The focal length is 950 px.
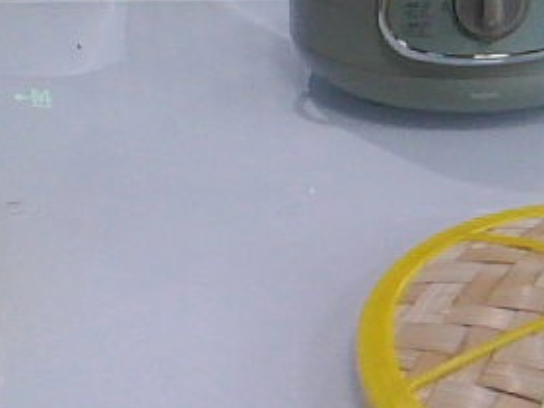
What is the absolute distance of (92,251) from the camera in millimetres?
493

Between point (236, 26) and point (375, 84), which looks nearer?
point (375, 84)

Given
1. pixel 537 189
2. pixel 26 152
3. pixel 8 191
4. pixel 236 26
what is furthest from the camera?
pixel 236 26

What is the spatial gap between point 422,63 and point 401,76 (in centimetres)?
1.8

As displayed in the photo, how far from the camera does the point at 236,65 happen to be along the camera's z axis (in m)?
0.718

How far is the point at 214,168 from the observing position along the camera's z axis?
570 millimetres

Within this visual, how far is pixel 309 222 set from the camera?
504 mm

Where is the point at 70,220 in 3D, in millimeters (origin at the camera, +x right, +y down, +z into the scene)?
(-108, 9, 523)

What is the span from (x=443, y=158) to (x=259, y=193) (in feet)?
0.368

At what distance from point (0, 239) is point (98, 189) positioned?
6.7 centimetres

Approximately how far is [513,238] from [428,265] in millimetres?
39

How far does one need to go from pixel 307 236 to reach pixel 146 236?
0.084m

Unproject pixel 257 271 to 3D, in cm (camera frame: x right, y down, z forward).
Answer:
(-0.7, 3.3, 46.5)

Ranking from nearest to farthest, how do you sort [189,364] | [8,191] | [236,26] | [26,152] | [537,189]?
[189,364], [537,189], [8,191], [26,152], [236,26]

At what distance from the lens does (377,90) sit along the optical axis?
59.0 cm

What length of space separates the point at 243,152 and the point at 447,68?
0.132 meters

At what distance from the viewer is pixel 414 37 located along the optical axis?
0.554m

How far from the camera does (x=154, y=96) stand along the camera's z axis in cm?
67.4

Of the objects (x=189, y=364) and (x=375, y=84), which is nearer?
(x=189, y=364)

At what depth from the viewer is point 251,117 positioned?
0.633 m

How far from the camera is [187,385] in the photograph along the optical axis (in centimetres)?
39.2

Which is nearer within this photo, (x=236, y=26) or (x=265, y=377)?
(x=265, y=377)

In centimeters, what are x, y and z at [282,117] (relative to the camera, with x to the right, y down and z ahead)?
(0.7, -5.7, 62.9)
